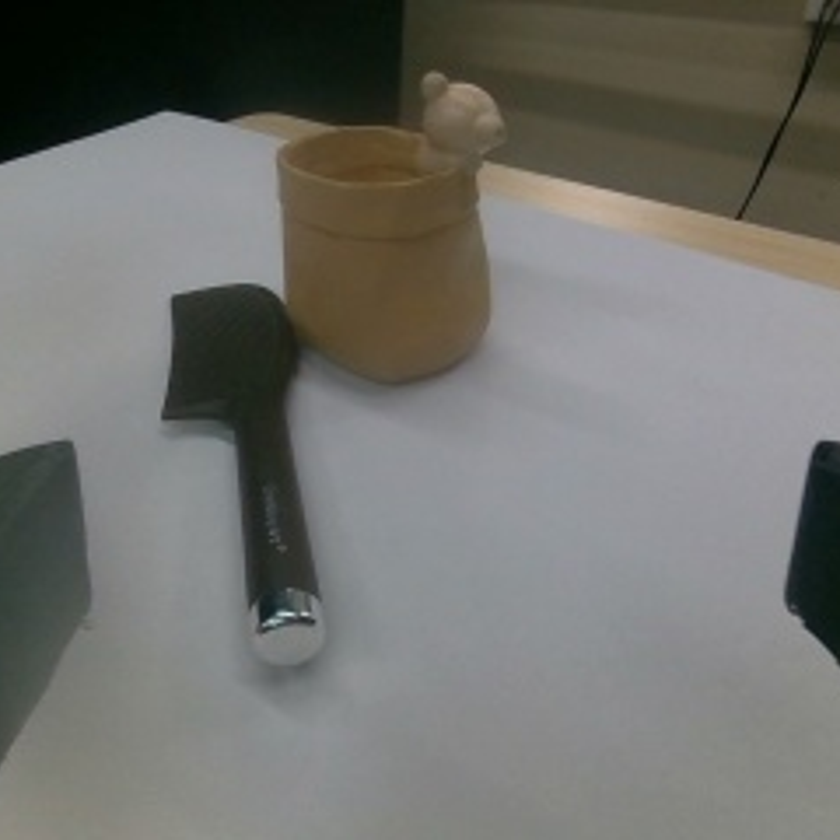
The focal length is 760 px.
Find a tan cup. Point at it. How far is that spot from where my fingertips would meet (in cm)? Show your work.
Where the fingertips would meet: pixel (426, 463), depth ≈ 11.2 cm
Tan cup: pixel (386, 246), depth ≈ 26.4 cm
Ahead = object depth - fingertip depth = 26.4 - 11.2 = 15.2 cm
Right of the fingertips ≈ -0.2 cm
Down from the fingertips ≈ -6.6 cm
Distance = sqrt(ahead^2 + right^2 + down^2) = sqrt(15.2^2 + (-0.2)^2 + (-6.6)^2) = 16.6 cm
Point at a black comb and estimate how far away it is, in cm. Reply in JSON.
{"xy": [257, 474], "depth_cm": 23.5}
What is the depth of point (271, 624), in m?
0.185
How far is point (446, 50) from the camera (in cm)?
165.5
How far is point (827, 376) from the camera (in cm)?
28.7
